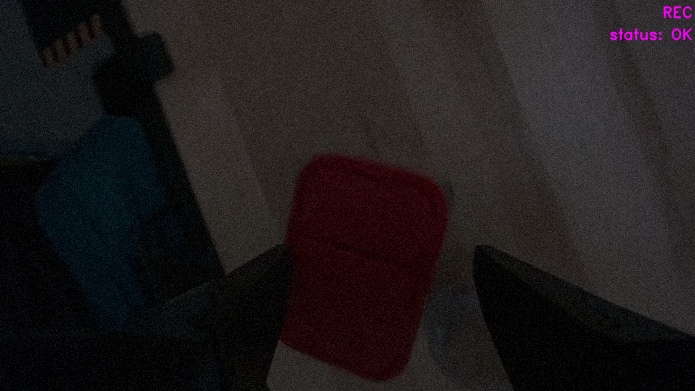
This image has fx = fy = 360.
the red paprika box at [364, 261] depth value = 10.5 cm
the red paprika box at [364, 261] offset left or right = Left 0.6 cm
